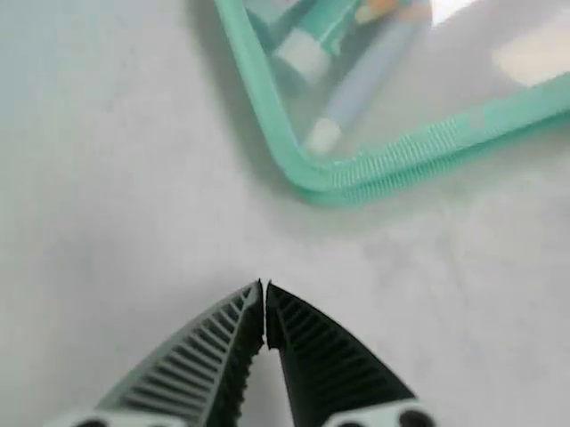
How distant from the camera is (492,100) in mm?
143

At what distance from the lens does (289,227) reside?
15.3cm

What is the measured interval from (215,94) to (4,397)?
15.1 centimetres

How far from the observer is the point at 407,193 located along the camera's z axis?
5.75 inches

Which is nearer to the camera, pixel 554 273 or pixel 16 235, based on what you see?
pixel 554 273

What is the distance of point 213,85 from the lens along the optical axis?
17.0cm

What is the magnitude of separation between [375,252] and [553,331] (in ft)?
0.199

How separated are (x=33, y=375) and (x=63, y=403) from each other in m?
0.018

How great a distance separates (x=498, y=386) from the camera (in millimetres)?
129

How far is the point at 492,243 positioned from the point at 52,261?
172 mm

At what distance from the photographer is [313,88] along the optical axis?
0.160 meters

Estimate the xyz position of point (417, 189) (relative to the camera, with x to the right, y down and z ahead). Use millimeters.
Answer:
(47, -9, 145)

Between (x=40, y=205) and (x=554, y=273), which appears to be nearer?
(x=554, y=273)

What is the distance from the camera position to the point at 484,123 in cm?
13.8

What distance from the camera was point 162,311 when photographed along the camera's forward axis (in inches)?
6.20

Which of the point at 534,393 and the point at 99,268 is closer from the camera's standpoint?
the point at 534,393

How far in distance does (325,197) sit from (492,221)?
58 mm

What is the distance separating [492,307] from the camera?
0.134 metres

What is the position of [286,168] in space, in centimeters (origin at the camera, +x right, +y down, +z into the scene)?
(0.0, -1.7, 14.9)

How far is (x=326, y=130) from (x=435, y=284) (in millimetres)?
69

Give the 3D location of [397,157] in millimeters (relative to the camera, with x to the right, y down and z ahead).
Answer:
(39, -20, 142)
